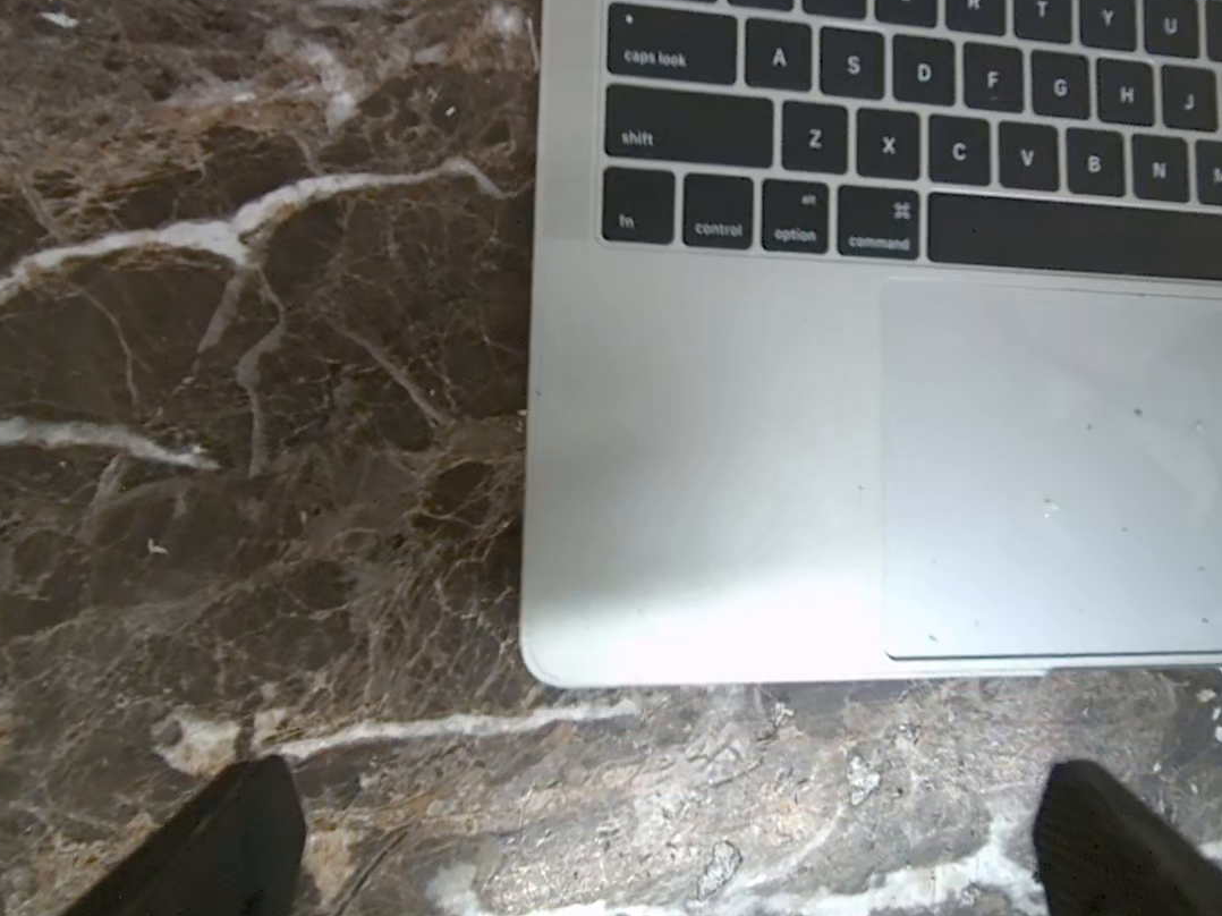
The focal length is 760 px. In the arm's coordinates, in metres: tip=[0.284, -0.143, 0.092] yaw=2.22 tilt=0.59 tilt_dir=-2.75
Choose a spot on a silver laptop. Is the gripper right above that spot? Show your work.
Silver laptop: pixel (1068, 266)
Where the gripper would land: (605, 648)
Gap right in the image ≈ 0.117 m
Gap up in the image ≈ 0.085 m
Image right, in the arm's axes = (cos(yaw), sin(yaw)) = (cos(2.22), sin(2.22)) = (-0.605, 0.797)
Image up, in the arm's axes = (-sin(yaw), cos(yaw)) = (-0.797, -0.605)
Move = gap right × image right + gap up × image up = 0.117 × (-0.605, 0.797) + 0.085 × (-0.797, -0.605) = (-0.139, 0.042) m
Goal = tip + move = (0.284, -0.143) + (-0.139, 0.042) = (0.145, -0.101) m
Distance to move = √((-0.139)² + 0.042²) = 0.145 m
Lined up (within 0.02 m)? 0.145 ≥ 0.02, so no
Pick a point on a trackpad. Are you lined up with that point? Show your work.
Trackpad: pixel (1120, 446)
Where the gripper would land: (605, 648)
Gap right in the image ≈ 0.130 m
Gap up in the image ≈ 0.042 m
Image right, in the arm's axes = (cos(yaw), sin(yaw)) = (cos(2.22), sin(2.22)) = (-0.605, 0.797)
Image up, in the arm's axes = (-sin(yaw), cos(yaw)) = (-0.797, -0.605)
Move = gap right × image right + gap up × image up = 0.130 × (-0.605, 0.797) + 0.042 × (-0.797, -0.605) = (-0.112, 0.078) m
Goal = tip + move = (0.284, -0.143) + (-0.112, 0.078) = (0.172, -0.065) m
Distance to move = √((-0.112)² + 0.078²) = 0.136 m
Lined up (within 0.02 m)? 0.136 ≥ 0.02, so no
